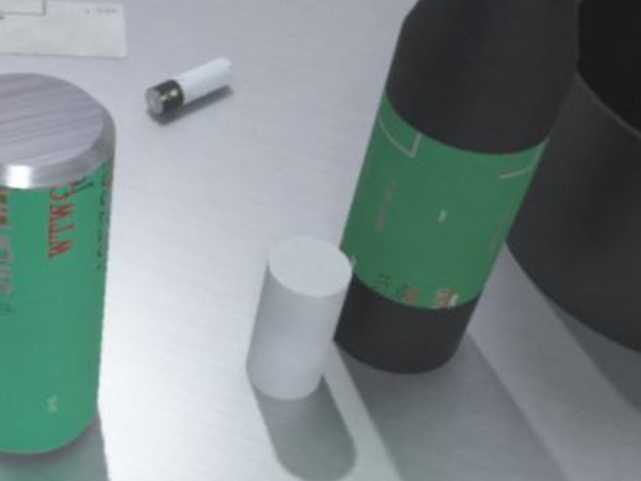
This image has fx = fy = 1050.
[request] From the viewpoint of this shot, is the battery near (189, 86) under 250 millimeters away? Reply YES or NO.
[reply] NO
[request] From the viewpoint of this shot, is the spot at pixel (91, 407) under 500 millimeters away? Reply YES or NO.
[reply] YES
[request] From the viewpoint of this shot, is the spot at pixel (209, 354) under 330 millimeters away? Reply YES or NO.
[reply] NO
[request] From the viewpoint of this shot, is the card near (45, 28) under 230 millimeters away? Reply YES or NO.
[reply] NO
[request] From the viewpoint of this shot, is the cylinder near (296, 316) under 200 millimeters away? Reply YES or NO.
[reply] NO
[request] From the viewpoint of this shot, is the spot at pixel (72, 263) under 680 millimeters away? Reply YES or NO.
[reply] YES
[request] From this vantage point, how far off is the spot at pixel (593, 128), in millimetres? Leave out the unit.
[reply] 438
